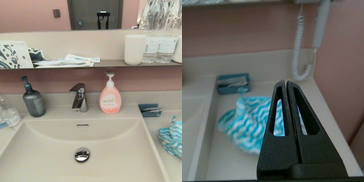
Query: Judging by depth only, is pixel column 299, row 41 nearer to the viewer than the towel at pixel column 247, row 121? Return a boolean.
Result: false
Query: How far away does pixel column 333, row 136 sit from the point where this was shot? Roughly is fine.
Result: 18 in
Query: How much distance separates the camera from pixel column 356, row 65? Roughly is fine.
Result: 25 in
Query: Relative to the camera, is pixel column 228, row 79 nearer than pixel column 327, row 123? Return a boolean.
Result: false
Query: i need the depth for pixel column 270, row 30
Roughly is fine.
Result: 20 in
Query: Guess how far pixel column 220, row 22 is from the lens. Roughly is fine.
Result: 19 in
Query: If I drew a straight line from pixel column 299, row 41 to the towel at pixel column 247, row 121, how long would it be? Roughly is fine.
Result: 11 in
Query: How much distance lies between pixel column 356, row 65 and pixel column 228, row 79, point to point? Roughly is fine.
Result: 19 in
